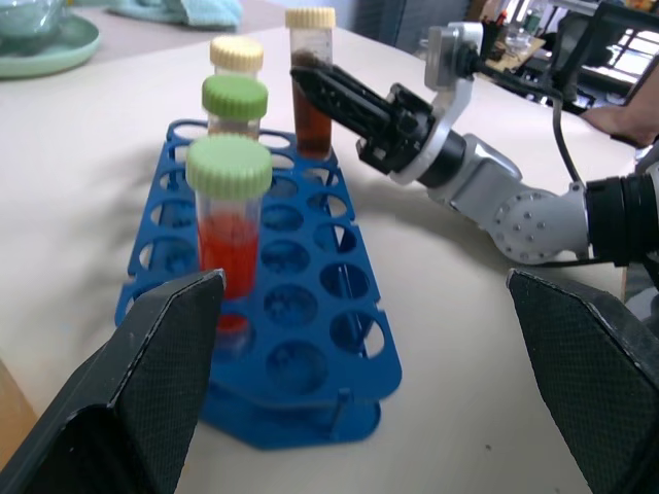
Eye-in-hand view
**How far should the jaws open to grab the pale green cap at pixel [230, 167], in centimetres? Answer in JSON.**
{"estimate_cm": 3.1}

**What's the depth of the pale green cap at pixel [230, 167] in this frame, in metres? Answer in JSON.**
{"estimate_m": 0.149}

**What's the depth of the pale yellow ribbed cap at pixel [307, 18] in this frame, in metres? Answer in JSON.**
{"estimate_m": 0.254}

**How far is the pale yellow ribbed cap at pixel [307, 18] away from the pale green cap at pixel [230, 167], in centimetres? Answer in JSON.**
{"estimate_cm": 15.6}

